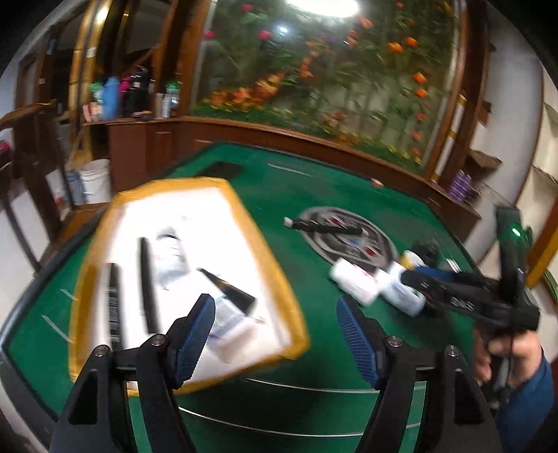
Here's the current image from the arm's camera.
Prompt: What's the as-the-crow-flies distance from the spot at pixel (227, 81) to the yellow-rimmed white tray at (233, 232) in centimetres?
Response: about 133.8 centimeters

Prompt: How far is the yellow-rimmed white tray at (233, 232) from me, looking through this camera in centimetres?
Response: about 28.5 centimeters

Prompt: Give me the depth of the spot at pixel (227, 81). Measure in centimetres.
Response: about 109.2 centimeters

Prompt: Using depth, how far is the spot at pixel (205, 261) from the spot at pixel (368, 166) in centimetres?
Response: about 131.2 centimeters

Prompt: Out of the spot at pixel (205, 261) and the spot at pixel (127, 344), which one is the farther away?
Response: the spot at pixel (205, 261)

